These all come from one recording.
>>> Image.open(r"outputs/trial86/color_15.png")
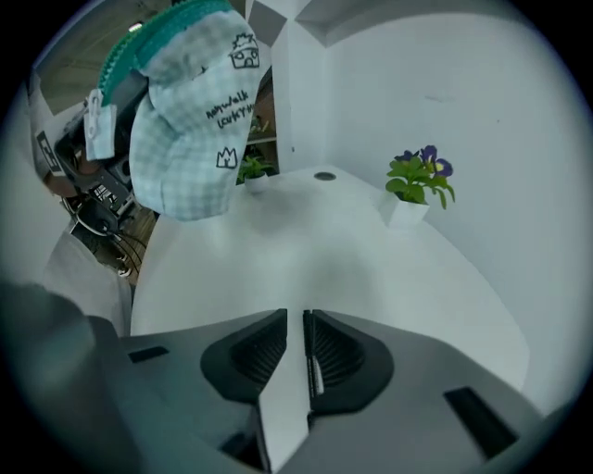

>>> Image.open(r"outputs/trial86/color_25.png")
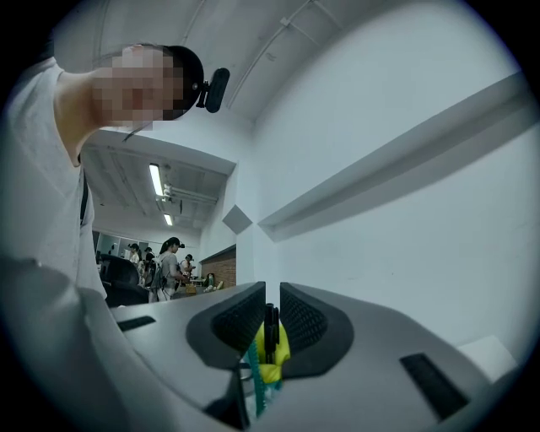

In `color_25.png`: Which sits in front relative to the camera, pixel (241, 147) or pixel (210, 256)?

pixel (241, 147)

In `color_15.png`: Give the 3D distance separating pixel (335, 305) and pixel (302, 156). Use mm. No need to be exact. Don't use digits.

eight hundred eighty-four millimetres

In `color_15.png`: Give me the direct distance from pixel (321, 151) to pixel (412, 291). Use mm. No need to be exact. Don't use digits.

nine hundred millimetres

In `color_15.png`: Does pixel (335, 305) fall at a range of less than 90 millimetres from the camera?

no

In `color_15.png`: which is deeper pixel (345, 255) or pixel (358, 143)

pixel (358, 143)

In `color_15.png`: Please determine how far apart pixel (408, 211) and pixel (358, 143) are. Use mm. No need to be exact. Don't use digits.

four hundred ninety-six millimetres

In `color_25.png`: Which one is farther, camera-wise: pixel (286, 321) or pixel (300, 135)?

pixel (300, 135)

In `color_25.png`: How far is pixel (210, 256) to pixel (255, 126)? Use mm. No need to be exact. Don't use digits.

two thousand nine hundred forty-four millimetres

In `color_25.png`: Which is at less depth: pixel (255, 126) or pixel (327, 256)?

pixel (327, 256)

